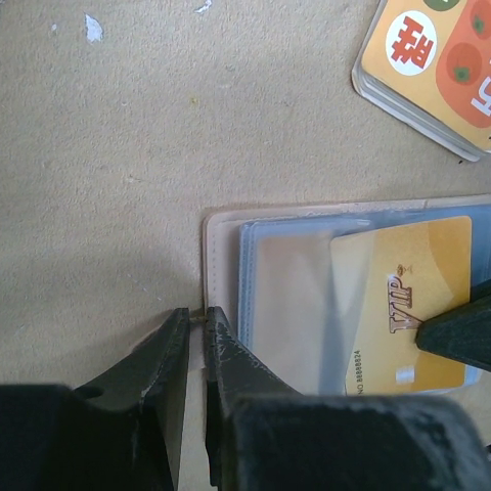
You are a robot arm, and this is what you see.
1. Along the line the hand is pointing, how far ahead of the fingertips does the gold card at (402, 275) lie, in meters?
0.021 m
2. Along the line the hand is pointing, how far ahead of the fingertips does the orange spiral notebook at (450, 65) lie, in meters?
0.074 m
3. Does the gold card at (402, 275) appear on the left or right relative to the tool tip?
Right
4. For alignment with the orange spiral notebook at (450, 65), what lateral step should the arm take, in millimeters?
99 mm right
